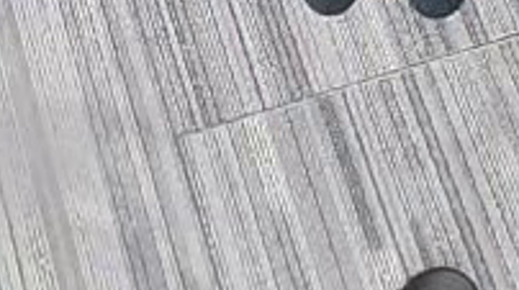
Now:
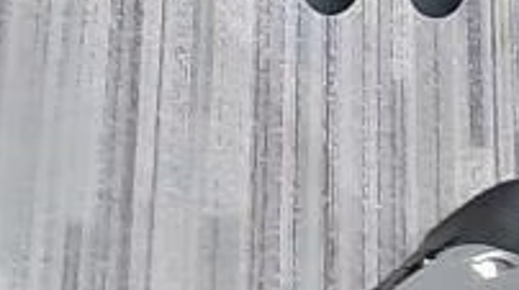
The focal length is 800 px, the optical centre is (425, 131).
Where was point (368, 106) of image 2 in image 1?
[254, 246]
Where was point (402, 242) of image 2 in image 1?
out of view
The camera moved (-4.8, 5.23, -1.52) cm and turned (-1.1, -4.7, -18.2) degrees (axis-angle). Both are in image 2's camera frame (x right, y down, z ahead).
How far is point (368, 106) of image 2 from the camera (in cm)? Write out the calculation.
Same point in image 1: (254, 246)
Lens distortion: small
With the camera's turn undone = (254, 246) rotated by (1.1, 4.7, 18.2) degrees = (296, 181)
Parallax in y = 181 - 106 = 75 px
Pixels from centre = 181 - 131 = 50 px
Depth = (focal length * move down - pixels from centre * move ahead) / parallax = (800 * 5.23 - 50 * (-1.52)) / 75 = (4184 - (-76)) / 75 = 4260 / 75 = 56.8 cm
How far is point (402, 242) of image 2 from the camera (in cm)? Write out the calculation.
Same point in image 1: out of view, so can't triangulate
Depth: about 54.7 cm
